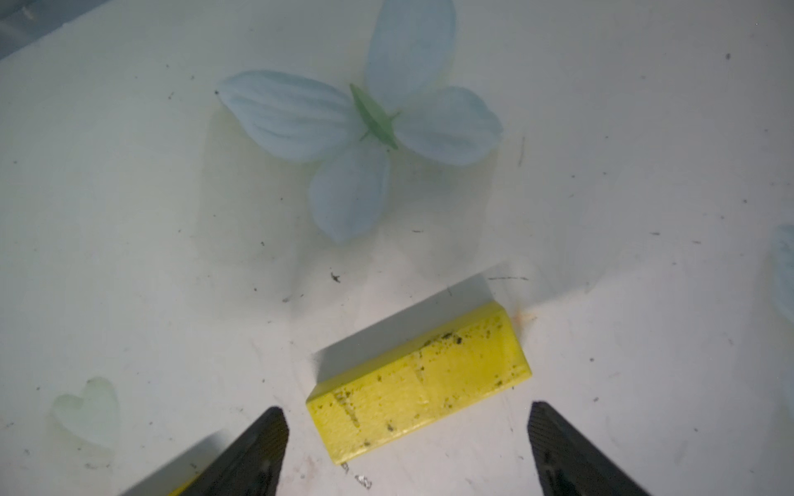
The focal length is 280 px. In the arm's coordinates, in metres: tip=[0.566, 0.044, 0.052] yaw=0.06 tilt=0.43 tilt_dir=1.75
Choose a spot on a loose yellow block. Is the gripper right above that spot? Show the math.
Loose yellow block: pixel (419, 384)
Where the gripper would land: (405, 384)
Offset right in the image ~ 0.006 m
Offset up in the image ~ 0.001 m
Image right, in the arm's axes = (cos(yaw), sin(yaw)) = (cos(0.06), sin(0.06)) = (0.998, 0.060)
Image up, in the arm's axes = (-sin(yaw), cos(yaw)) = (-0.060, 0.998)
Move = offset right * image right + offset up * image up = 0.006 * (0.998, 0.060) + 0.001 * (-0.060, 0.998) = (0.006, 0.001) m
New position = tip + move = (0.566, 0.044) + (0.006, 0.001) = (0.572, 0.045) m
Length of the move = sqrt(0.006**2 + 0.001**2) = 0.006 m
Lined up (within 0.02 m)? 0.006 < 0.02, so yes
